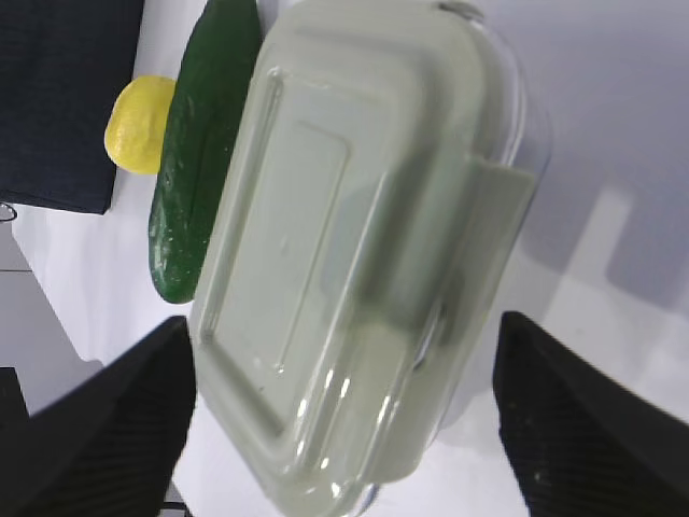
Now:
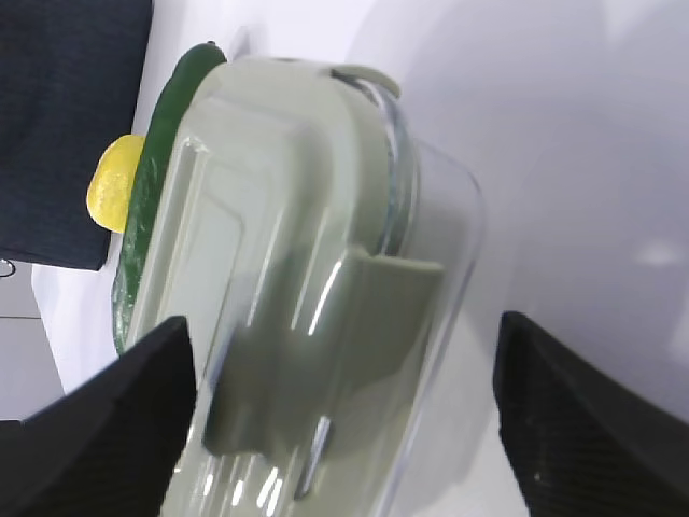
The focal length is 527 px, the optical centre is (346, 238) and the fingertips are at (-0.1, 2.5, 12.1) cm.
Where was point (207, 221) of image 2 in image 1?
[300, 146]
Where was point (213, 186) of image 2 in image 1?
[308, 113]
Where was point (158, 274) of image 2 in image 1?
[243, 200]
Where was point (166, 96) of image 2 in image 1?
[198, 35]
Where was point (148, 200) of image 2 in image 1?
[185, 138]
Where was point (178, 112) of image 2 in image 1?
[213, 51]
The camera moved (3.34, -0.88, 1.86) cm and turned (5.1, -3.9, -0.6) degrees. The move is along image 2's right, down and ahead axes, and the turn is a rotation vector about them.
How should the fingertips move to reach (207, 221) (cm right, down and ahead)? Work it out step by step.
Match in image 1: (300, 146)
Lens distortion: small
Without the rotation = (300, 146) rotated by (-5.1, 3.9, 0.6) degrees = (337, 194)
Shift in x = 337 - 207 = 130 px
Pixels from centre = 337 - 346 = -9 px
Depth = (focal length * move right - pixels from centre * move ahead) / shift = (527 * 3.34 - (-9) * 1.86) / 130 = (1760.18 - (-16.74)) / 130 = 1776.92 / 130 = 13.7 cm
Right of the camera = (x - centre x) * depth / focal length = (207 - 346) * 13.7 / 527 = -3.6 cm
Down from the camera = (y - centre y) * depth / focal length = (221 - 238) * 13.7 / 527 = -0.4 cm
Offset = (right, down, depth) - fingertips = (-3.6, -0.4, 13.7) - (-0.1, 2.5, 12.1) = (-3.5, -2.9, 1.6) cm
Would closing now pinch that exact spot? no
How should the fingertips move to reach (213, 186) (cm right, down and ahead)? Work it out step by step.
Match in image 1: (308, 113)
Lens distortion: small
Without the rotation = (308, 113) rotated by (-5.1, 3.9, 0.6) degrees = (345, 162)
Shift in x = 345 - 213 = 132 px
Pixels from centre = 345 - 346 = -1 px
Depth = (focal length * move right - pixels from centre * move ahead) / shift = (527 * 3.34 - (-1) * 1.86) / 132 = (1760.18 - (-1.86)) / 132 = 1762.04 / 132 = 13.3 cm
Right of the camera = (x - centre x) * depth / focal length = (213 - 346) * 13.3 / 527 = -3.4 cm
Down from the camera = (y - centre y) * depth / focal length = (186 - 238) * 13.3 / 527 = -1.3 cm
Offset = (right, down, depth) - fingertips = (-3.4, -1.3, 13.3) - (-0.1, 2.5, 12.1) = (-3.3, -3.8, 1.2) cm
Would closing now pinch that exact spot? no
